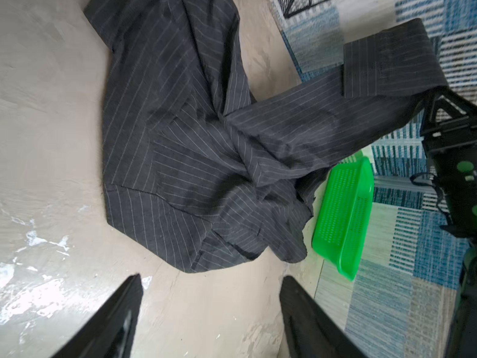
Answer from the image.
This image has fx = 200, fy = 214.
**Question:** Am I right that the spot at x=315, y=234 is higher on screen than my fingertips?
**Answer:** yes

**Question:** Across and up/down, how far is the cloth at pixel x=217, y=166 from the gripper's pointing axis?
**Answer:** 0.015 m to the right and 0.067 m down

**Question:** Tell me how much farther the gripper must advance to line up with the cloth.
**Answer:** about 0.262 m

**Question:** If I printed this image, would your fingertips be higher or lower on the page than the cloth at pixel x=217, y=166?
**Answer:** lower

